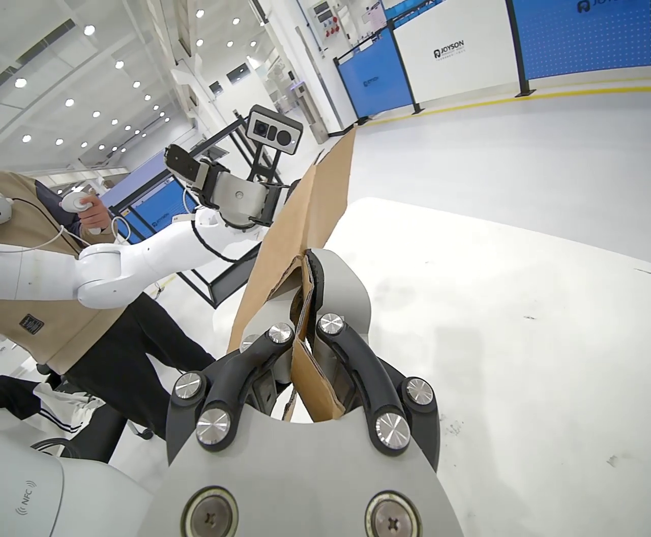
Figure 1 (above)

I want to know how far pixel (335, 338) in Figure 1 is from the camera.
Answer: Approx. 0.08 meters.
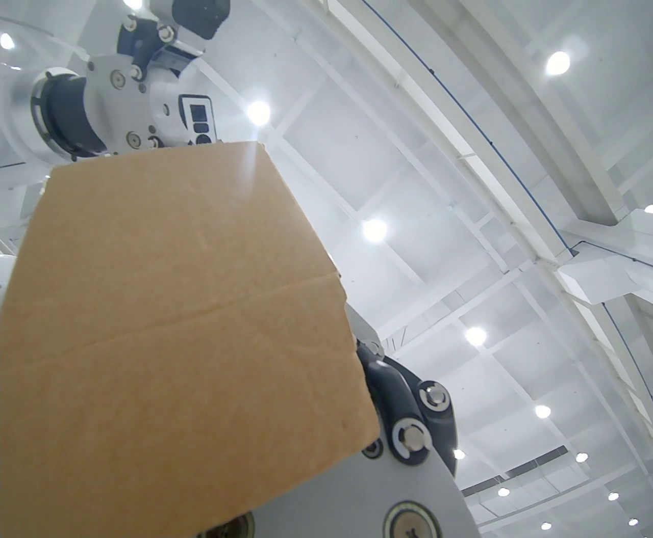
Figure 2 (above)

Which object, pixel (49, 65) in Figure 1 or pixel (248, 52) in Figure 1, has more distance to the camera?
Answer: Pixel (248, 52) in Figure 1.
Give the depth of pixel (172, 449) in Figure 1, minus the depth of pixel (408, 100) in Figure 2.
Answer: -4.68 meters.
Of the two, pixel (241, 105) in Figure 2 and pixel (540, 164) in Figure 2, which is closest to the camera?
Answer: Pixel (540, 164) in Figure 2.
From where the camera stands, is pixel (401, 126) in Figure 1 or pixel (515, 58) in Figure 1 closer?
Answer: Pixel (515, 58) in Figure 1.
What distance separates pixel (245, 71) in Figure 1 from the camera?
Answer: Approx. 5.34 meters.
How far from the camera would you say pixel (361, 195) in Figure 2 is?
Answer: Approx. 6.22 meters.
